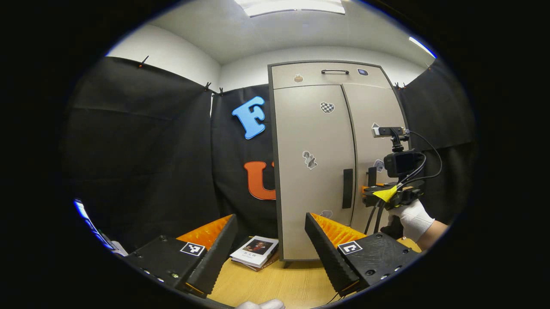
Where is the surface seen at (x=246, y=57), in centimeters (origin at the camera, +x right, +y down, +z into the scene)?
(-47.4, -196.2, 176.3)

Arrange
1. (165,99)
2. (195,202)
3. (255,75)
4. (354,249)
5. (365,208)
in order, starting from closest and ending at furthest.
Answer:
(354,249), (365,208), (165,99), (195,202), (255,75)

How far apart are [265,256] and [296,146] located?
71.1 cm

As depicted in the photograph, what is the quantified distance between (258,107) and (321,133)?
3.143ft

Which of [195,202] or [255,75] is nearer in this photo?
[195,202]

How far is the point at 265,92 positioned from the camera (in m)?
1.253

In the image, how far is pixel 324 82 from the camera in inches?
18.76

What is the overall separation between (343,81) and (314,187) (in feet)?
1.709

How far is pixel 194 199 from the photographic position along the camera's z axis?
94.8 cm

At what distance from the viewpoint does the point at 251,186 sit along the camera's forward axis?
125.1 centimetres

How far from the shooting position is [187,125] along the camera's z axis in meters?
0.944

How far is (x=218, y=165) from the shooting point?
129.2 centimetres

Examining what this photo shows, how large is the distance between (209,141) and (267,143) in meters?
0.563

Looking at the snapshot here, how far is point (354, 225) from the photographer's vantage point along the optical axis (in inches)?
16.80

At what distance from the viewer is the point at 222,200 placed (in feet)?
4.233

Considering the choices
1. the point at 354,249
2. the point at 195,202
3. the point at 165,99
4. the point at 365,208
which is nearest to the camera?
the point at 354,249

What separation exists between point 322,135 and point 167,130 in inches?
38.78

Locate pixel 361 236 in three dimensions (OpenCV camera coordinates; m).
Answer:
(0.069, 0.072, 0.075)

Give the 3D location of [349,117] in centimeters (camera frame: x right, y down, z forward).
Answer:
(29.2, -17.3, 45.7)

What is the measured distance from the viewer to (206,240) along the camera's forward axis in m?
0.078

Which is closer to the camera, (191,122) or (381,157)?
(381,157)

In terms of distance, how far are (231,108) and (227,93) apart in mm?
229

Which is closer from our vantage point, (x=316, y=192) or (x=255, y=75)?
(x=316, y=192)
